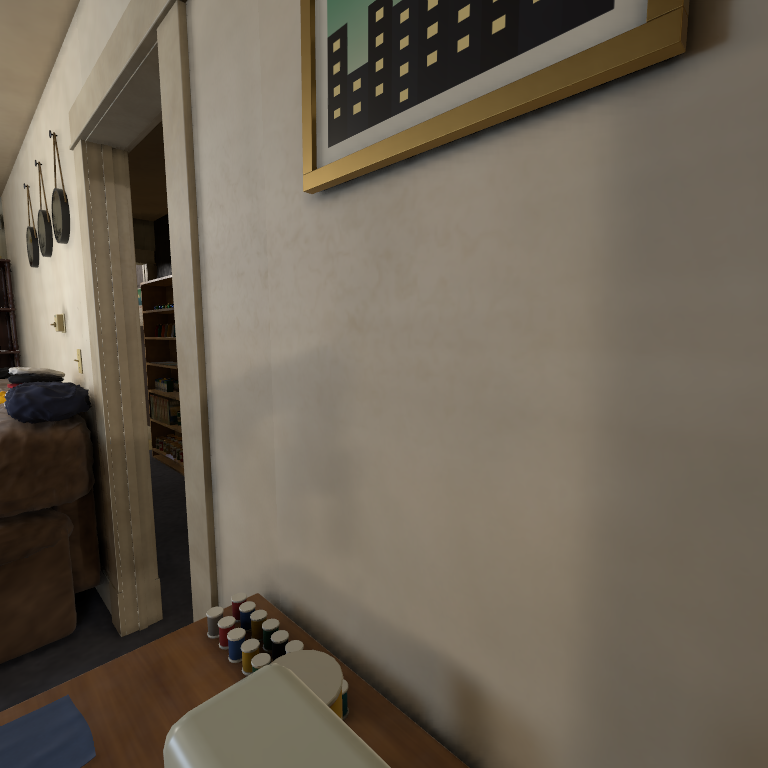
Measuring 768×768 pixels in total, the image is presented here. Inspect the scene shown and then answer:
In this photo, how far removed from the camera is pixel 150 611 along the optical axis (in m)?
1.957

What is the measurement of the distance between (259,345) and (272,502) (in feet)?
1.054

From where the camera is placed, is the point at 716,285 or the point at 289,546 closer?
the point at 716,285

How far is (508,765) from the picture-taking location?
537 mm

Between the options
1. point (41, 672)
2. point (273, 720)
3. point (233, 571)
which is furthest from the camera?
point (41, 672)

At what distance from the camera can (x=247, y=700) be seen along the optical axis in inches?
12.36

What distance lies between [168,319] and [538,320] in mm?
4794

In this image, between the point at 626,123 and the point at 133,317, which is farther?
the point at 133,317

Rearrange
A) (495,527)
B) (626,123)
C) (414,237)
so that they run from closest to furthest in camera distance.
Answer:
(626,123)
(495,527)
(414,237)

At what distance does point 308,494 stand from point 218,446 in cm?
37.3

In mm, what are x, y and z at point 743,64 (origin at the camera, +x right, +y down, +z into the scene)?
(271, -241, 329)

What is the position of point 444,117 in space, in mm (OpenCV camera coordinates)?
(68, -298, 488)

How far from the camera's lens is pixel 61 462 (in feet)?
5.742

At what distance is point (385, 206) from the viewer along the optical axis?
600 mm

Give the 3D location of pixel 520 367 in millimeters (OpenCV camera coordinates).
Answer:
(150, -18, 479)

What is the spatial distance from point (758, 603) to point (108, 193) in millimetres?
2144

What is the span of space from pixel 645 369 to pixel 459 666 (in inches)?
17.73

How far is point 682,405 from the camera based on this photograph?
0.375 metres

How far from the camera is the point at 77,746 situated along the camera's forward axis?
58.8 cm

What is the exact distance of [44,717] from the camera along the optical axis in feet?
2.075

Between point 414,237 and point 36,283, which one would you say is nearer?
point 414,237

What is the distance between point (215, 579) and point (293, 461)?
540 mm

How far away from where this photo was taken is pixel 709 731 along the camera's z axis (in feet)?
1.255
